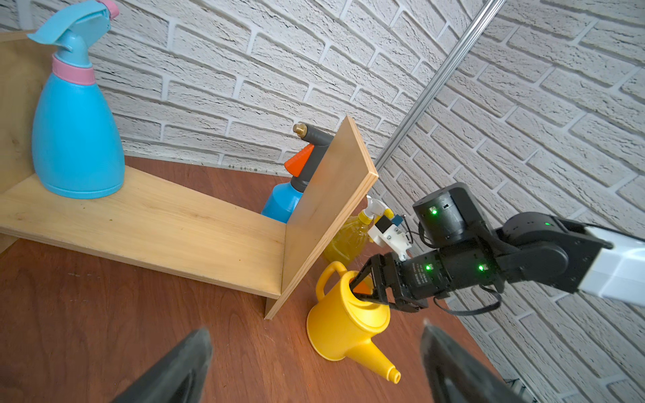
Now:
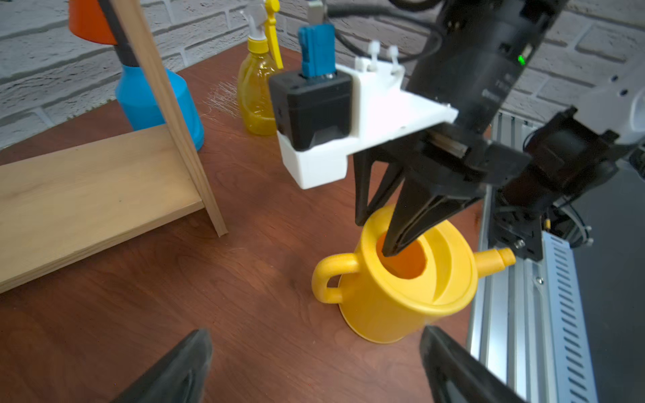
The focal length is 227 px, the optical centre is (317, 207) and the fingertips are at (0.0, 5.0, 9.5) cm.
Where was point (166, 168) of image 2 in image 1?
[271, 256]
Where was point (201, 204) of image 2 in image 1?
[277, 297]
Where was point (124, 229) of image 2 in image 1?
[232, 282]
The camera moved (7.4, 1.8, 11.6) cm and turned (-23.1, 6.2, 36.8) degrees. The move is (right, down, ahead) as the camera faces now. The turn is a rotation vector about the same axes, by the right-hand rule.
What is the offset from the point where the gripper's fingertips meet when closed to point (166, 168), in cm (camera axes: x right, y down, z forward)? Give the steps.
Same point in image 1: (271, 256)
Lens distortion: small
With the camera's turn undone = (271, 256) rotated by (23.1, -6.2, -36.8) degrees = (258, 195)
Disparity in x = 258 − 166 = 92 px
Pixels from centre = 258 − 317 = -59 px
Depth = (focal length × move right − pixels from centre × move ahead) ÷ disparity = (227 × 7.4 − (-59) × 11.6) ÷ 92 = (1679.8 − (-684.4)) ÷ 92 = 2364.2 ÷ 92 = 25.7 cm
Right of the camera ≈ -17.2 cm
Down from the camera ≈ -4.2 cm
Offset = (right, down, depth) − fingertips = (-17.2, -4.2, 25.7) − (0.0, 5.0, 9.5) = (-17.2, -9.2, 16.2) cm
Would the fingertips close on that exact spot? no
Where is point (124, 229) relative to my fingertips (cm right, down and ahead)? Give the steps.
Same point in image 1: (232, 282)
Lens distortion: small
With the camera's turn undone = (232, 282) rotated by (23.1, -6.2, -36.8) degrees = (245, 236)
Disparity in x = 245 − 124 = 121 px
Pixels from centre = 245 − 317 = -72 px
Depth = (focal length × move right − pixels from centre × move ahead) ÷ disparity = (227 × 7.4 − (-72) × 11.6) ÷ 121 = (1679.8 − (-835.2)) ÷ 121 = 2515 ÷ 121 = 20.8 cm
Right of the camera ≈ -17.8 cm
Down from the camera ≈ 1.8 cm
Offset = (right, down, depth) − fingertips = (-17.8, 1.8, 20.8) − (0.0, 5.0, 9.5) = (-17.8, -3.2, 11.3) cm
Would the fingertips close on that exact spot? no
